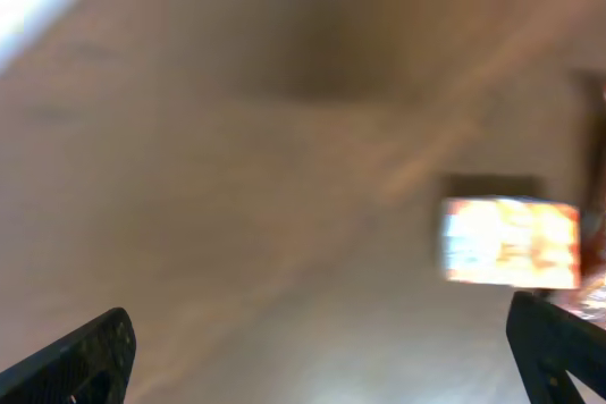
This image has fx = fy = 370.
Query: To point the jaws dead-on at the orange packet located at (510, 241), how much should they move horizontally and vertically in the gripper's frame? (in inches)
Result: Shift 4.9 in to the right and 1.9 in down.
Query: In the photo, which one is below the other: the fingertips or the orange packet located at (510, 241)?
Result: The fingertips appear below the orange packet located at (510, 241) in the photo.
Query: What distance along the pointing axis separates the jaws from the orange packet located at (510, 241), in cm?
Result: The orange packet located at (510, 241): 12.8 cm.
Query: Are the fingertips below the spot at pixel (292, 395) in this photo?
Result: No.
